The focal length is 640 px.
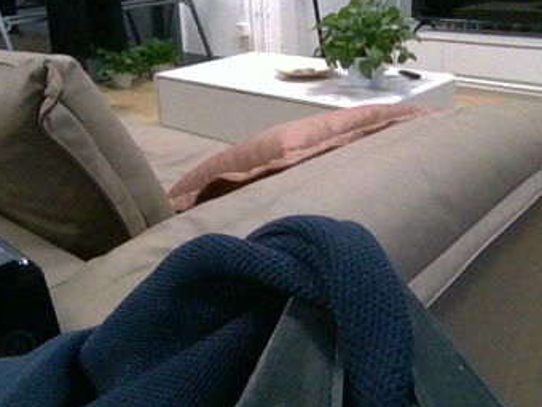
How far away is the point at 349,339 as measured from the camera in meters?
0.075

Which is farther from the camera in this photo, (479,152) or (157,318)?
(479,152)

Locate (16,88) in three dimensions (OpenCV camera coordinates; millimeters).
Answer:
(-286, -129, 705)

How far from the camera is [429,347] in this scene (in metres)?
0.074

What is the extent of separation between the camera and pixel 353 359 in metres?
0.074

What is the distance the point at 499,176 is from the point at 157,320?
0.864 meters

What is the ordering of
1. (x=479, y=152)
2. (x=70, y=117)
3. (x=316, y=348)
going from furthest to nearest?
1. (x=479, y=152)
2. (x=70, y=117)
3. (x=316, y=348)

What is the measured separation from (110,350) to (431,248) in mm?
674

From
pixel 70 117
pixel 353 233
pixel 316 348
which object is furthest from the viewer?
pixel 70 117

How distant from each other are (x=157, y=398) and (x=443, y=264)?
688 millimetres

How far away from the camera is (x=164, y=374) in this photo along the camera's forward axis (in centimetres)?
9.9

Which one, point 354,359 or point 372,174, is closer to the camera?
point 354,359

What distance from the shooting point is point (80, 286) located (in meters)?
0.604

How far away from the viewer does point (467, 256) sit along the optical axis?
77.8cm

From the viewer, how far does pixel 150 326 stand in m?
0.105

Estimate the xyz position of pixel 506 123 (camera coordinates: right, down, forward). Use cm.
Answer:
(37.4, -12.7, 100.0)

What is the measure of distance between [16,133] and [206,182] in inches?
20.28

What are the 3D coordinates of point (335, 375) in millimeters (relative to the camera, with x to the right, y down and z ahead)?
(7, 18, 69)

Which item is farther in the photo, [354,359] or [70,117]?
[70,117]

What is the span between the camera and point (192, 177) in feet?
4.111

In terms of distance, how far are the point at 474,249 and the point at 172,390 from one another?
29.37 inches

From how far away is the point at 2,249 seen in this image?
378 millimetres
